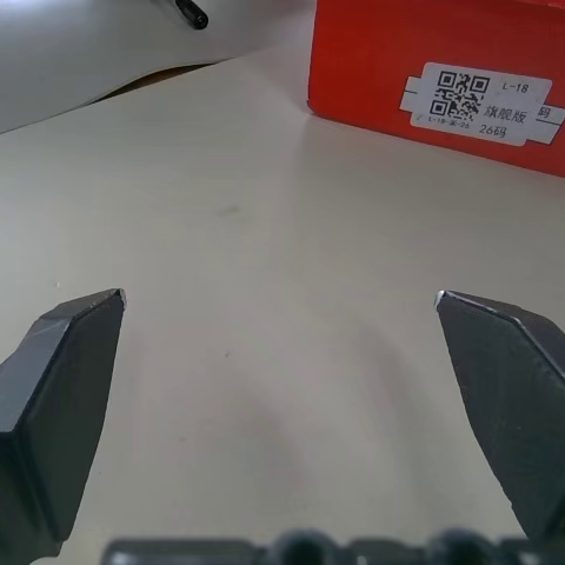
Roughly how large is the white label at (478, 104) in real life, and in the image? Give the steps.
True size ≈ 5.0 cm
Opposite edges: (416, 95), (538, 113)
Apparent size = √((538 − 416)² + (113 − 95)²) = 123 px
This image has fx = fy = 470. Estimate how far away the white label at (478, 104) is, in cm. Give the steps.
Depth = focal length × true size ÷ apparent size = 470 × 5.0 ÷ 123 = 19.1 cm
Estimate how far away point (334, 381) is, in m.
0.129
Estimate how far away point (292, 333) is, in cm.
13.9
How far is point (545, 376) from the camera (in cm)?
6.8
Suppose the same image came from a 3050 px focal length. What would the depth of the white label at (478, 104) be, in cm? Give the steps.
Depth = focal length × true size ÷ apparent size = 3050 × 5.0 ÷ 123 = 124.0 cm
